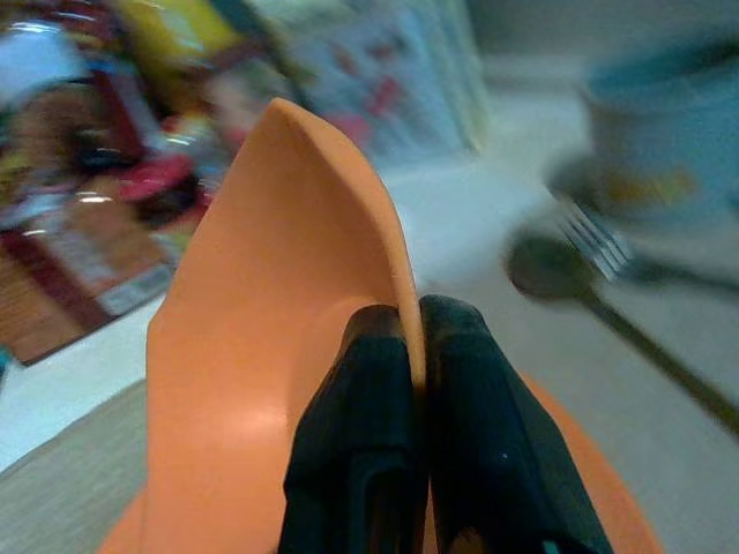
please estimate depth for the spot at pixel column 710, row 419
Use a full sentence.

The spot at pixel column 710, row 419 has a depth from the camera of 172 mm.

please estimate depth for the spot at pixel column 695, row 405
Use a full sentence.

The spot at pixel column 695, row 405 has a depth from the camera of 178 mm.

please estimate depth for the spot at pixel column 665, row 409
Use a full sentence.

The spot at pixel column 665, row 409 has a depth from the camera of 181 mm.

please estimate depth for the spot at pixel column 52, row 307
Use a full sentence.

The spot at pixel column 52, row 307 has a depth from the camera of 383 mm.

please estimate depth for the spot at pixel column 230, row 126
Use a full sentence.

The spot at pixel column 230, row 126 has a depth from the camera of 310 mm.

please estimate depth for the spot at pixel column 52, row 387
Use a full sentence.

The spot at pixel column 52, row 387 has a depth from the camera of 369 mm.

